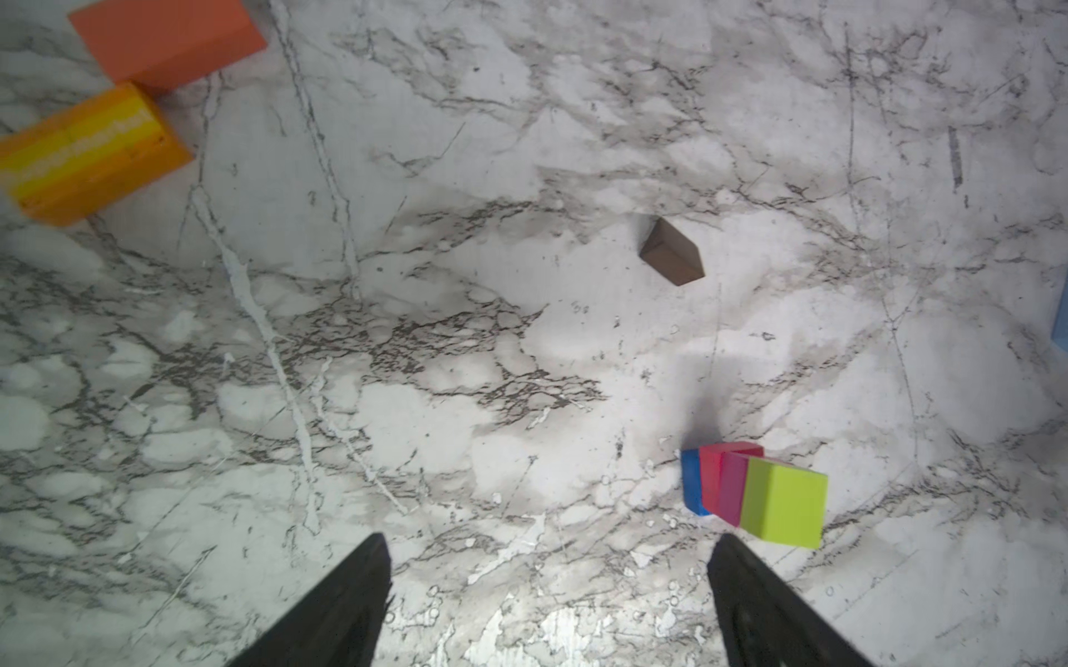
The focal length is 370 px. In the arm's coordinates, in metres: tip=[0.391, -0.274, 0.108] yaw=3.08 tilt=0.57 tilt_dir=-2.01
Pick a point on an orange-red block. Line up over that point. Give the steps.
Orange-red block: at (167, 38)
Where the gripper would land: (499, 460)
Offset right in the image ≈ -0.143 m
Offset up in the image ≈ 0.175 m
Image right, in the arm's axes = (cos(yaw), sin(yaw)) = (cos(3.08), sin(3.08)) = (-0.998, 0.062)
Image up, in the arm's axes = (-sin(yaw), cos(yaw)) = (-0.062, -0.998)
Move = offset right * image right + offset up * image up = -0.143 * (-0.998, 0.062) + 0.175 * (-0.062, -0.998) = (0.132, -0.184) m
Goal = tip + move = (0.391, -0.274) + (0.132, -0.184) = (0.523, -0.458) m
Distance to move = sqrt(0.132^2 + (-0.184)^2) = 0.226 m
Already lined up (within 0.02 m)? 0.226 >= 0.02, so no
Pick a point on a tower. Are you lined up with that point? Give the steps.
Tower: at (751, 496)
Where the gripper would land: (499, 460)
Offset right in the image ≈ 0.106 m
Offset up in the image ≈ -0.009 m
Image right, in the arm's axes = (cos(yaw), sin(yaw)) = (cos(3.08), sin(3.08)) = (-0.998, 0.062)
Image up, in the arm's axes = (-sin(yaw), cos(yaw)) = (-0.062, -0.998)
Move = offset right * image right + offset up * image up = 0.106 * (-0.998, 0.062) + (-0.009) * (-0.062, -0.998) = (-0.105, 0.016) m
Goal = tip + move = (0.391, -0.274) + (-0.105, 0.016) = (0.286, -0.258) m
Distance to move = sqrt((-0.105)^2 + 0.016^2) = 0.106 m
Lined up (within 0.02 m)? 0.106 >= 0.02, so no
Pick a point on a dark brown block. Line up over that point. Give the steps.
Dark brown block: at (672, 252)
Where the gripper would land: (499, 460)
Offset right in the image ≈ 0.084 m
Offset up in the image ≈ 0.099 m
Image right, in the arm's axes = (cos(yaw), sin(yaw)) = (cos(3.08), sin(3.08)) = (-0.998, 0.062)
Image up, in the arm's axes = (-sin(yaw), cos(yaw)) = (-0.062, -0.998)
Move = offset right * image right + offset up * image up = 0.084 * (-0.998, 0.062) + 0.099 * (-0.062, -0.998) = (-0.090, -0.094) m
Goal = tip + move = (0.391, -0.274) + (-0.090, -0.094) = (0.301, -0.368) m
Distance to move = sqrt((-0.090)^2 + (-0.094)^2) = 0.130 m
Already lined up (within 0.02 m)? 0.130 >= 0.02, so no
